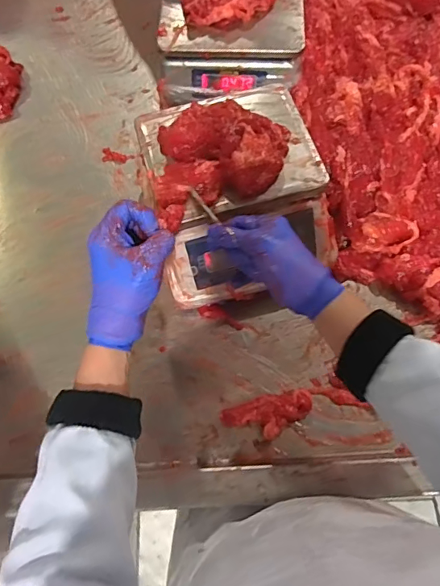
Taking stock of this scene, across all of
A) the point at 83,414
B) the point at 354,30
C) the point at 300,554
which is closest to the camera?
the point at 300,554

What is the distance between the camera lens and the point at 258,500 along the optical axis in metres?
0.537

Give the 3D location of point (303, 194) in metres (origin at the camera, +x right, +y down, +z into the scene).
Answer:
(0.099, -0.118, 0.541)

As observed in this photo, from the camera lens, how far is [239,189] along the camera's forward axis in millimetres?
520

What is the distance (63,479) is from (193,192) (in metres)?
0.315

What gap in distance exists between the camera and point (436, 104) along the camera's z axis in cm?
63.6

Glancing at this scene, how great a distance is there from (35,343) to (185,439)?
24.9 centimetres

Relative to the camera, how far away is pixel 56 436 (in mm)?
377

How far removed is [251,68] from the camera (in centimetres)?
68.7

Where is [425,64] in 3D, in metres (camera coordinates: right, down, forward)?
(0.309, -0.347, 0.669)

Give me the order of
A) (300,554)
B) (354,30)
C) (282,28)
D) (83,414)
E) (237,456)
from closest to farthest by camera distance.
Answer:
(300,554), (83,414), (237,456), (282,28), (354,30)

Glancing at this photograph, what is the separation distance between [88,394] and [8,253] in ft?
1.293

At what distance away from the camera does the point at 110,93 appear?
774 mm

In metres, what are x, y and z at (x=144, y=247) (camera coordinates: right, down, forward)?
(-0.069, -0.043, 0.419)

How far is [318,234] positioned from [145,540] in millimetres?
1042

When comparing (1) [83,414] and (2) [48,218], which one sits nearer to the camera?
(1) [83,414]

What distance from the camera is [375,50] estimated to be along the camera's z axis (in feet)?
2.394

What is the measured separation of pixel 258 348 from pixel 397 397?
0.246 meters

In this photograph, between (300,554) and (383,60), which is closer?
(300,554)

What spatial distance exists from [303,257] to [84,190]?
42.7 centimetres

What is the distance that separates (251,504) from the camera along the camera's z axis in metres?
0.538

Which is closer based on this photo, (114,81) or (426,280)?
(426,280)

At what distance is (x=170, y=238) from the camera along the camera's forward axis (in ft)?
1.396
